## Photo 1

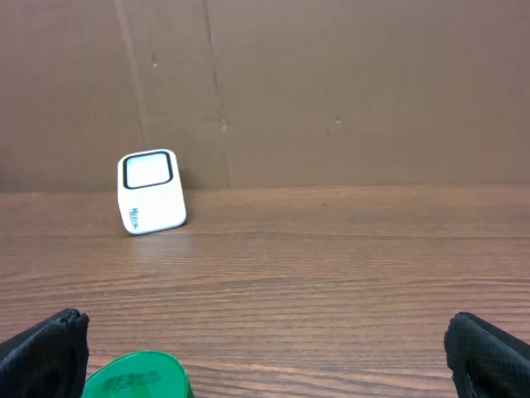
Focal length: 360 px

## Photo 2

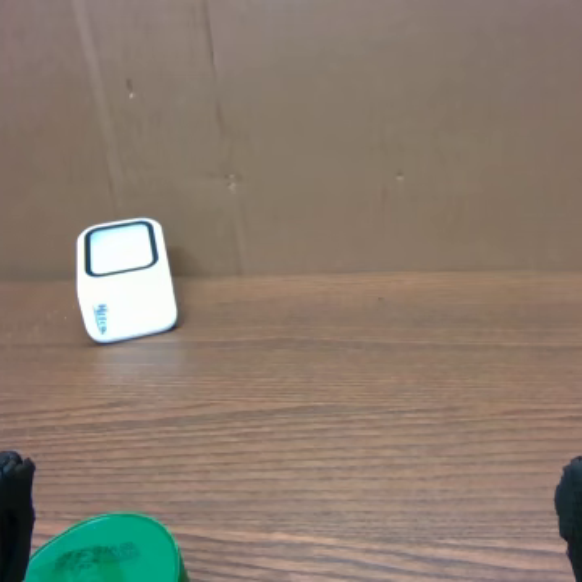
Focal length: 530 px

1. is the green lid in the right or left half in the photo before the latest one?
left
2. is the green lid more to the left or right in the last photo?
left
